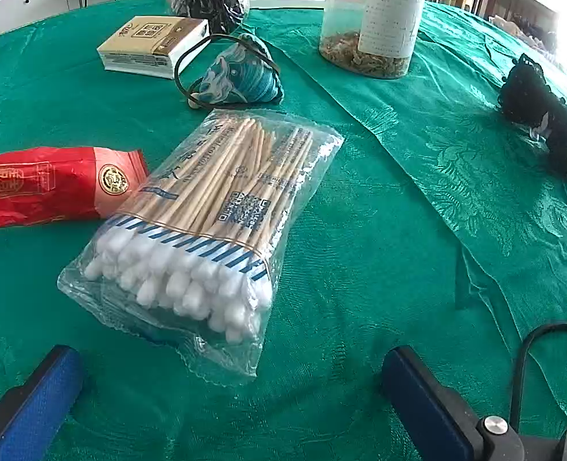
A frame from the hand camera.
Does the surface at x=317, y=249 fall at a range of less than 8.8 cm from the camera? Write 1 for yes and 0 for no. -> 0
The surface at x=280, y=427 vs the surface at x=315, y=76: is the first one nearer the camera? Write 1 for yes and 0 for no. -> 1
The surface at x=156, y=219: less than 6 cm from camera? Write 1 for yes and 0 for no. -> 0
